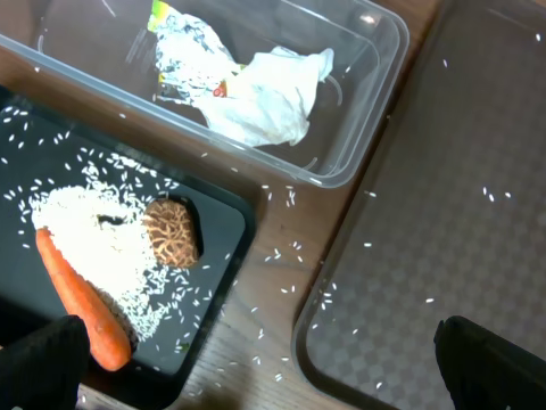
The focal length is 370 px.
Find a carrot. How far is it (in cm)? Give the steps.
Location: (84, 305)
Endpoints: (41, 229), (121, 366)
Size in pixels = √((121 − 41)² + (366 − 229)²) = 159 px
Real size ≈ 14.0 cm
Distance = focal length × real size / size in pixels = 370 × 14.0 / 159 = 32.6 cm
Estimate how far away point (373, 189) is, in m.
0.343
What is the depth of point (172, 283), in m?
0.334
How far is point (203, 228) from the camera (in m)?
0.337
